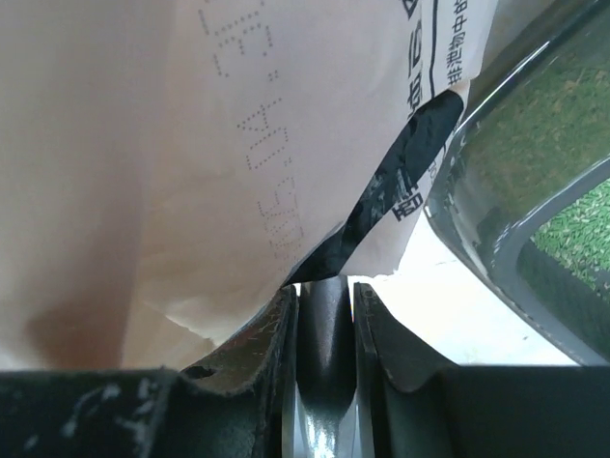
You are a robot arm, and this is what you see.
**I want to know how far pixel (355,302) is from the camera. Report lengths in centimetres. Number only.**
12.2

**I want to know how far pixel (269,357) is from the camera. Report lengths in centimetres. Number only.**
8.1

**I want to know how far pixel (253,367) is from the camera. Report lengths in centimetres. Number only.**
7.6

